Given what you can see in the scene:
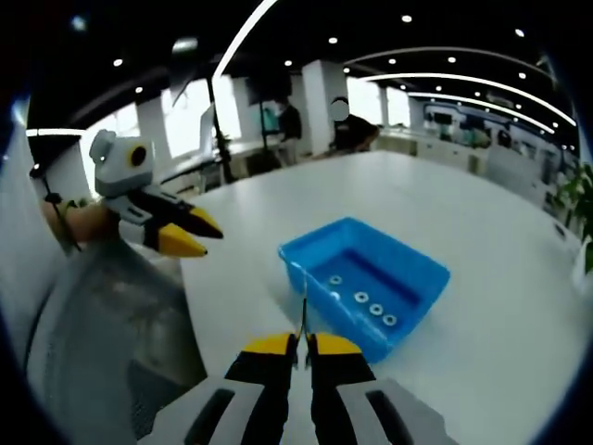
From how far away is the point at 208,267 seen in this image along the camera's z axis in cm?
29.9

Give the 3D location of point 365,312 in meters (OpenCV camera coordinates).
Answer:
(0.073, 0.085, 0.198)

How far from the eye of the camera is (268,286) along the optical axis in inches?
9.96

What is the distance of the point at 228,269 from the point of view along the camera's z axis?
0.957ft

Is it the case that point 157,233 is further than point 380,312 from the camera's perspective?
No

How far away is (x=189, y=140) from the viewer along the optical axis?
120.98 inches

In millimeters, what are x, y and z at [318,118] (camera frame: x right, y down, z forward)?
(366, -2340, 3364)

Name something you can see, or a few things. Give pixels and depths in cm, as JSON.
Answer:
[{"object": "container", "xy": [366, 279], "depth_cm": 24.0}, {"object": "washers", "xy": [361, 297], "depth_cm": 21.8}]

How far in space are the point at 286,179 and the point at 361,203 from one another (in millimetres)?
323

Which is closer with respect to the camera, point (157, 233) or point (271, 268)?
point (157, 233)

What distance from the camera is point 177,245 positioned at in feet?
0.495

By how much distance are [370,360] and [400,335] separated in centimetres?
4.8

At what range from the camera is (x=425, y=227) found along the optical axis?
328mm

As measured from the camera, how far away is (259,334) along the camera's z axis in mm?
193

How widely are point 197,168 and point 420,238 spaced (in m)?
0.799

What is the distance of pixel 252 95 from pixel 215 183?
42.01 inches

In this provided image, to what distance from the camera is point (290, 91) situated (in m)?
1.412

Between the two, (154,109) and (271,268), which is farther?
(154,109)
